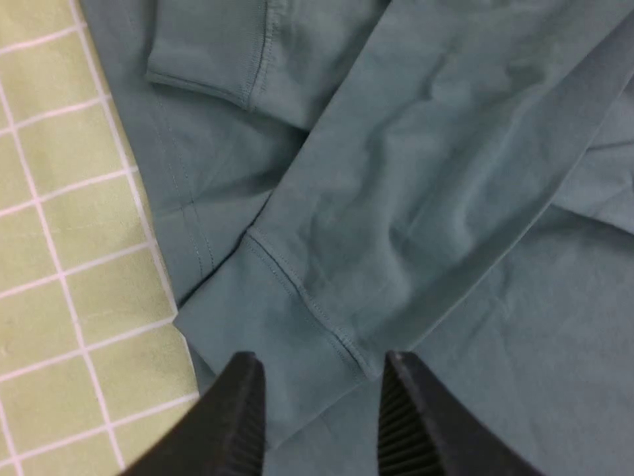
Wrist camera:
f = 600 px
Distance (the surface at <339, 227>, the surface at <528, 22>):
0.136 metres
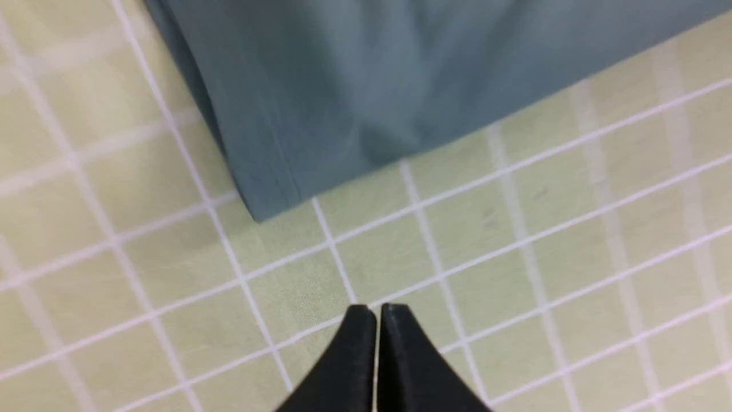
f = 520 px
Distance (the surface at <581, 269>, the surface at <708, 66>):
0.116 metres
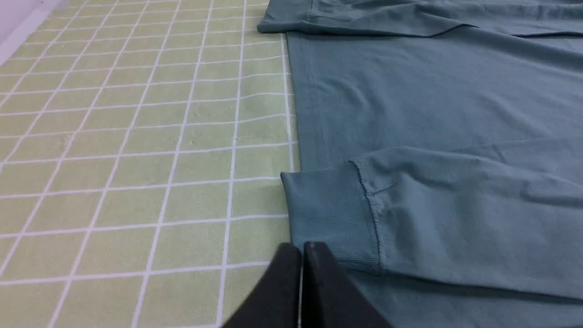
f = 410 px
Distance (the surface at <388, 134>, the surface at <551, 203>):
0.128 metres
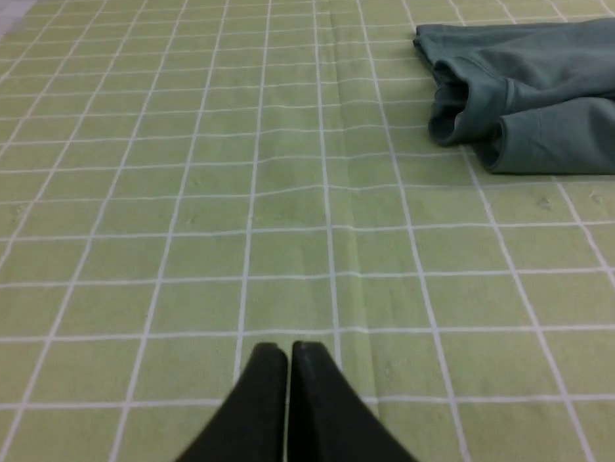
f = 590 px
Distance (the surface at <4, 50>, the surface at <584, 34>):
0.526 metres
